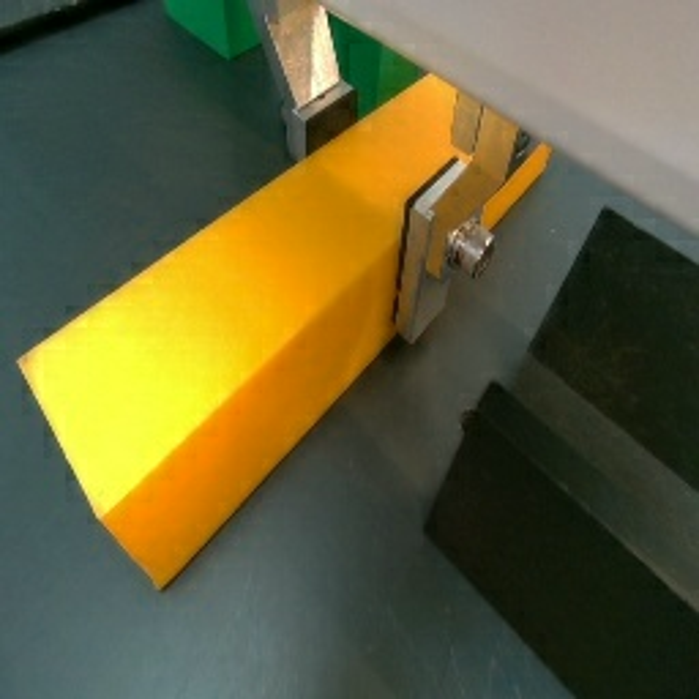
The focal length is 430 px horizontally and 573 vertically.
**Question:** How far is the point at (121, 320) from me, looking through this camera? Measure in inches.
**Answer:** 3.8 inches

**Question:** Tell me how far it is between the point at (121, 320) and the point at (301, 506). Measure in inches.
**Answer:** 2.3 inches

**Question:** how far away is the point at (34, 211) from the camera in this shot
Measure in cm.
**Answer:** 16.7 centimeters

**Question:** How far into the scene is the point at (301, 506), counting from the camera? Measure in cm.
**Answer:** 11.8 centimeters

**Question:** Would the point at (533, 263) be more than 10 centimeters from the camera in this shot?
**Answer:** yep

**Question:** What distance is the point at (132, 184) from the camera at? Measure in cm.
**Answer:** 17.8 centimeters

